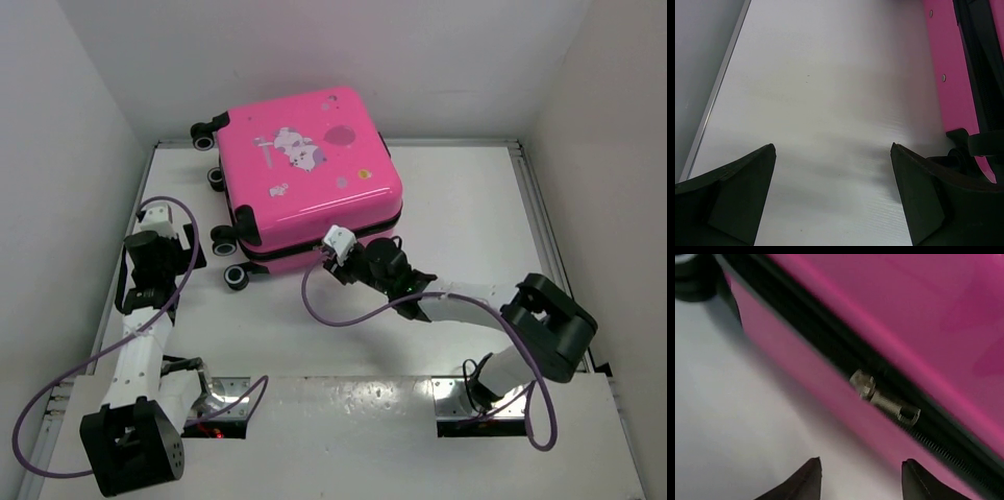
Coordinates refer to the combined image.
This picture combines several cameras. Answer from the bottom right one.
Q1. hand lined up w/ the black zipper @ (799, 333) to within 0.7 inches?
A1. no

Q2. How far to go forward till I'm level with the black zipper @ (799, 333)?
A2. 3.2 inches

